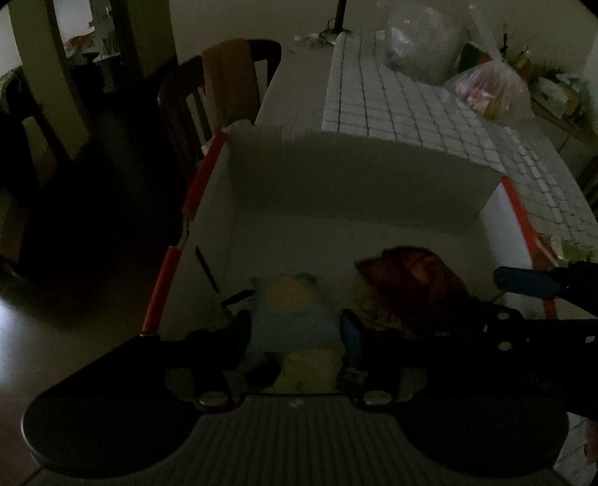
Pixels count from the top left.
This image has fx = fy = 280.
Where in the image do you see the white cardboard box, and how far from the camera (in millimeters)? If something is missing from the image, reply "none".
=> <348, 176>, 251 mm
